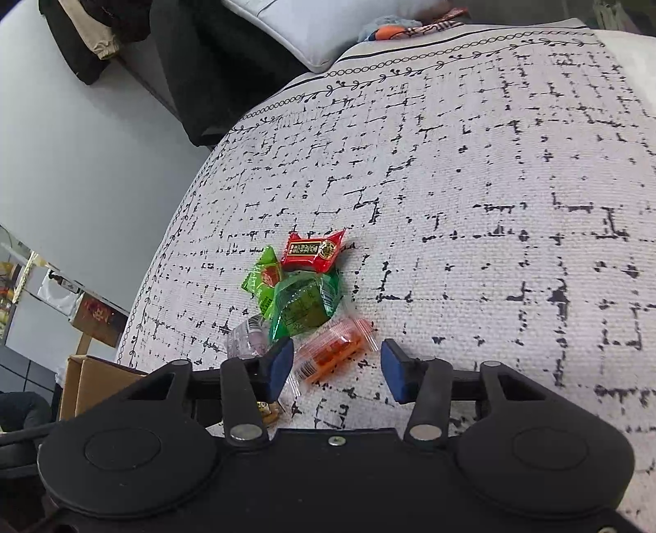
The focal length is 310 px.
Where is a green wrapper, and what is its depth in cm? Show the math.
Position in the image: (306, 298)
Opposite edges: (271, 307), (338, 302)
Size in the image = sqrt((338 - 271)^2 + (307 - 302)^2) = 67 px
Physical size ≈ 4.3 cm
Depth = focal length * physical size / size in the image = 310 * 4.3 / 67 = 19.9 cm
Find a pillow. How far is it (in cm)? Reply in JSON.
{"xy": [315, 30], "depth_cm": 37.1}
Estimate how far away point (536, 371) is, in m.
0.112
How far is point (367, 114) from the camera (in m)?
0.301
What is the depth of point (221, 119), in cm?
50.5
